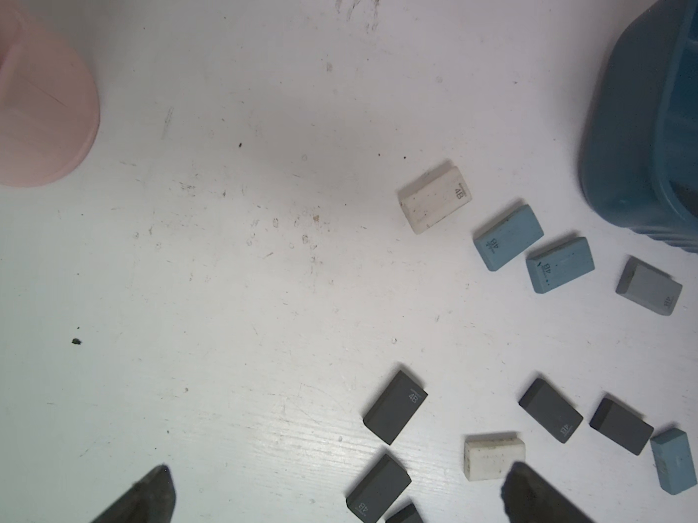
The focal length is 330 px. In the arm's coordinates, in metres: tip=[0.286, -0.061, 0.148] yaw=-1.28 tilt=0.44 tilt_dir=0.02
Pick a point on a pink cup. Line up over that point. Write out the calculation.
Pink cup: pixel (0, 129)
Spot straight below the gripper: (317, 359)
Error right in the image ≈ -0.143 m
Error up in the image ≈ 0.117 m
Image right, in the arm's axes = (cos(yaw), sin(yaw)) = (cos(-1.28), sin(-1.28)) = (0.287, -0.958)
Image up, in the arm's axes = (-sin(yaw), cos(yaw)) = (0.958, 0.287)
Move = error right · image right + error up · image up = -0.143 · (0.287, -0.958) + 0.117 · (0.958, 0.287) = (0.071, 0.171) m
Goal = tip + move = (0.286, -0.061) + (0.071, 0.171) = (0.357, 0.110) m
Distance to move = √(0.071² + 0.171²) = 0.185 m
Lined up before the move (within 0.02 m)? 0.185 ≥ 0.02, so no
